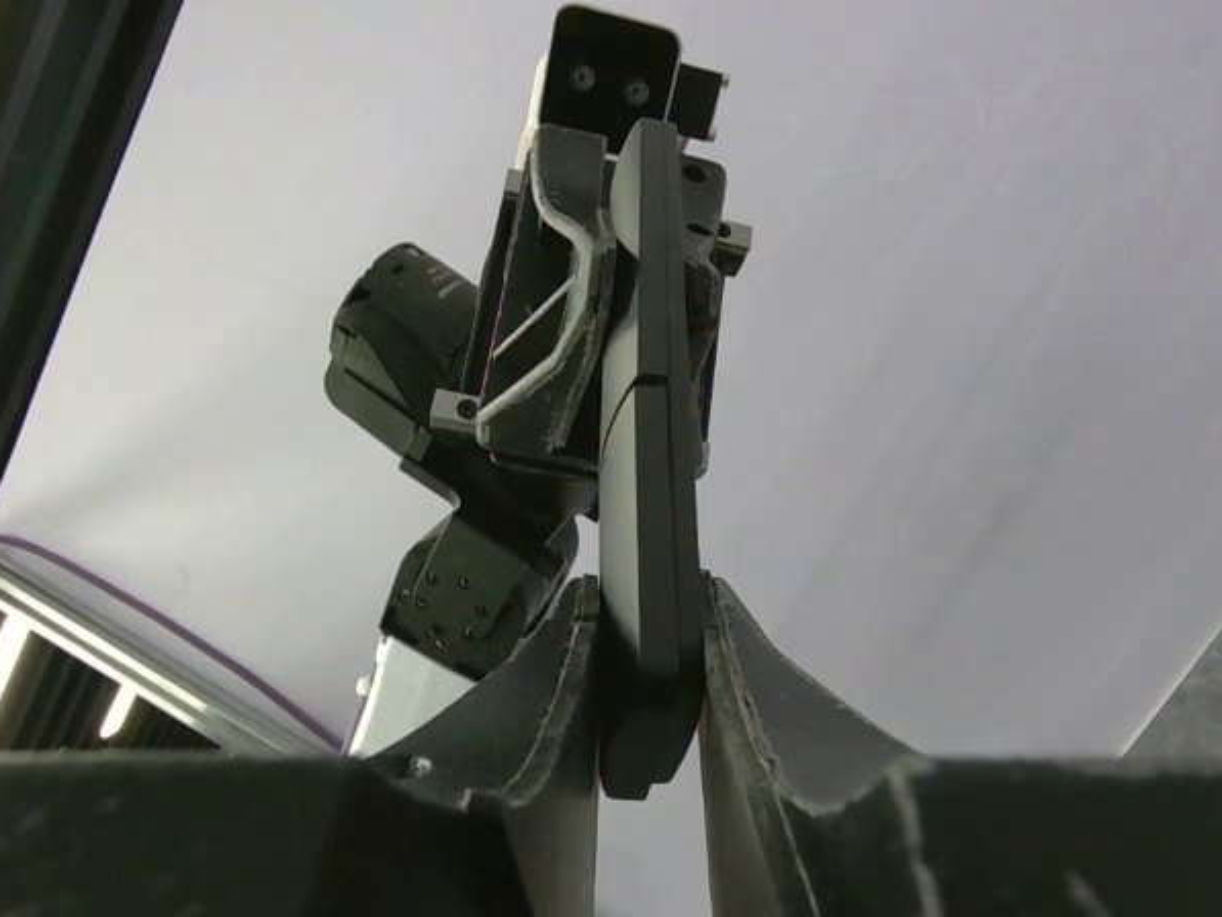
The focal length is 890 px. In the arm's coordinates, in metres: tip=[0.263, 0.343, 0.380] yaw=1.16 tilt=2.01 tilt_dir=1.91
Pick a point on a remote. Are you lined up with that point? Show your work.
Remote: pixel (647, 492)
Where the gripper would land, going straight down: right of the picture
Error right in the picture ≈ 0.014 m (as if seen from straight overhead; perspective puts the point's pixel left of the landing spot)
Error up in the picture ≈ -0.015 m
Picture right, in the arm's axes = (cos(yaw), sin(yaw)) = (cos(1.16), sin(1.16)) = (0.399, 0.917)
Picture up, in the arm's axes = (-sin(yaw), cos(yaw)) = (-0.917, 0.399)
Move = error right × picture right + error up × picture up = 0.014 × (0.399, 0.917) + (-0.015) × (-0.917, 0.399) = (0.019, 0.007) m
Target = tip + move = (0.263, 0.343) + (0.019, 0.007) = (0.282, 0.350) m
Distance to move = √(0.019² + 0.007²) = 0.02025 m
Lined up (within 0.02 m)? 0.02025 ≥ 0.02, so no
